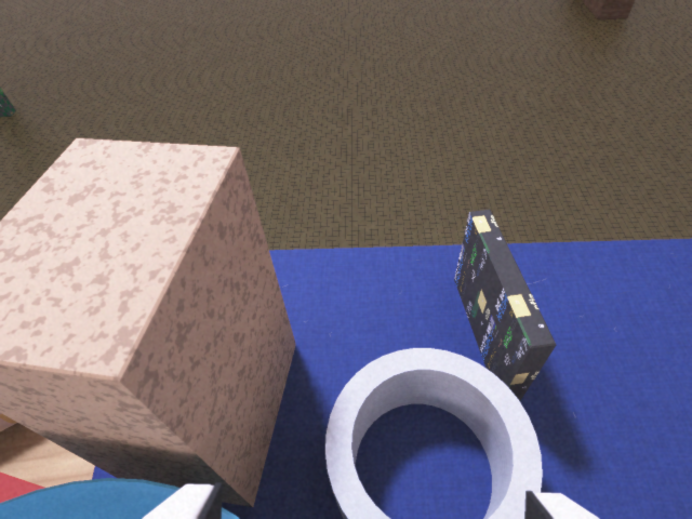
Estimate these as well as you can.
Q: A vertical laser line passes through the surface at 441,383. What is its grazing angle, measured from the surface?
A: 0°
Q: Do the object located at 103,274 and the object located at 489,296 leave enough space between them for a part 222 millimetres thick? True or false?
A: false
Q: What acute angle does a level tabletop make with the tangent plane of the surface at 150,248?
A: 0°
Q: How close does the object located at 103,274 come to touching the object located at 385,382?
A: 39 millimetres
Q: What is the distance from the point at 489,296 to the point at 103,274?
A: 203 millimetres
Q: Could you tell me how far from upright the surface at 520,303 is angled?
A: 90°
